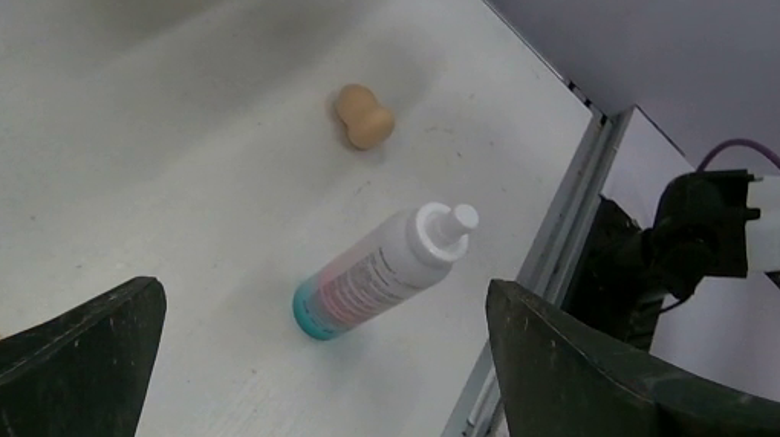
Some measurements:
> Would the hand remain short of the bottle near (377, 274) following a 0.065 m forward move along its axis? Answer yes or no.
yes
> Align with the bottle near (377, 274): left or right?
right
